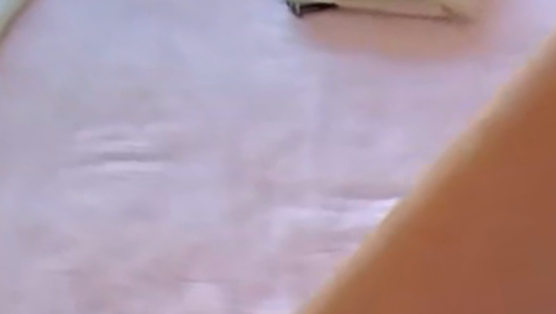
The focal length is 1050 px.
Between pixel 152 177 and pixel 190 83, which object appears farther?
pixel 190 83

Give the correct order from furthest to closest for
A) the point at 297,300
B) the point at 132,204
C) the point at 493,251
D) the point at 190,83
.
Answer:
1. the point at 190,83
2. the point at 132,204
3. the point at 297,300
4. the point at 493,251

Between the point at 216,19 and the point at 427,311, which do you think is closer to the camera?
the point at 427,311

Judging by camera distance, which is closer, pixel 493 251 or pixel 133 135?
pixel 493 251

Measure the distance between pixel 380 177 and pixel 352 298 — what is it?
41.6cm

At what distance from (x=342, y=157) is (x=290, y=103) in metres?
0.077

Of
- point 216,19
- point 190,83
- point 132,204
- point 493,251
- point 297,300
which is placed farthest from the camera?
point 216,19

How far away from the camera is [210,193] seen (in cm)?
70.0

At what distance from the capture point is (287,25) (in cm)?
88.3

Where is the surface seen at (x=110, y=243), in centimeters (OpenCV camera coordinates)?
(-10.4, 5.4, 65.9)

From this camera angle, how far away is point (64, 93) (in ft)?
2.525

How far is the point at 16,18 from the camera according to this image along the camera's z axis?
0.839 metres

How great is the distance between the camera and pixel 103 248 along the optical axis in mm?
655

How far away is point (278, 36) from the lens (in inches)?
33.76

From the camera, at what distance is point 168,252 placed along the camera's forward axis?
2.147 feet

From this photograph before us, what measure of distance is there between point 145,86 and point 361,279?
1.683 ft

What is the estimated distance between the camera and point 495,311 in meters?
0.301

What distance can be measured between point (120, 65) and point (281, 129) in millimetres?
145

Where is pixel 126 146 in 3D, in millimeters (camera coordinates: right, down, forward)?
(-106, -7, 737)

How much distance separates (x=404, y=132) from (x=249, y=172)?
0.116 metres

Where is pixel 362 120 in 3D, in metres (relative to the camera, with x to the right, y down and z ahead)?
(0.062, -0.026, 0.758)

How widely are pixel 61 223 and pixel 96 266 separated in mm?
52

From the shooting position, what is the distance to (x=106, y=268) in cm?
63.7
